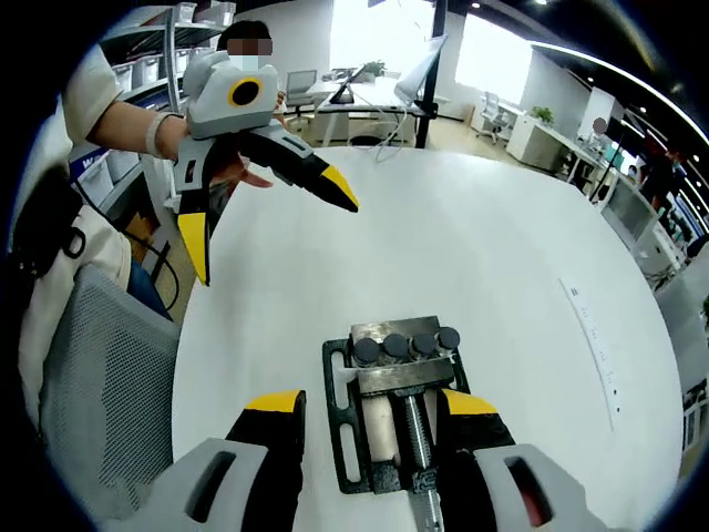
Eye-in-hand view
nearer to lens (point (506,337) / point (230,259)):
Point (506,337)
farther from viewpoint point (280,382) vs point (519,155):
Point (519,155)
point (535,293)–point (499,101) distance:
461.9 cm
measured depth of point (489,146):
304.1 cm
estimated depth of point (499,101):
276.0 cm
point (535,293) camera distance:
28.1 cm
